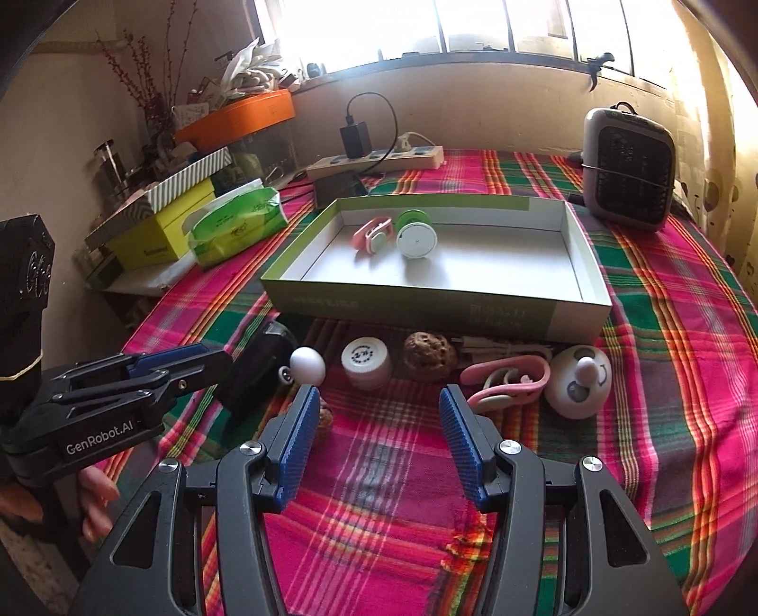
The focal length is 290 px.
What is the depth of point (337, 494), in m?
0.126
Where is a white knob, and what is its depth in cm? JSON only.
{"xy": [309, 365], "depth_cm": 16.5}
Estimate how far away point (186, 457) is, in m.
0.150
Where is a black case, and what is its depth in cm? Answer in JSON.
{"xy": [258, 369], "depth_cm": 16.8}
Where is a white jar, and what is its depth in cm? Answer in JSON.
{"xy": [365, 363], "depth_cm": 15.9}
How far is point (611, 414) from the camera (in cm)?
11.8
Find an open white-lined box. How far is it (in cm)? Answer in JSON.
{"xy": [427, 308], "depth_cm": 17.1}
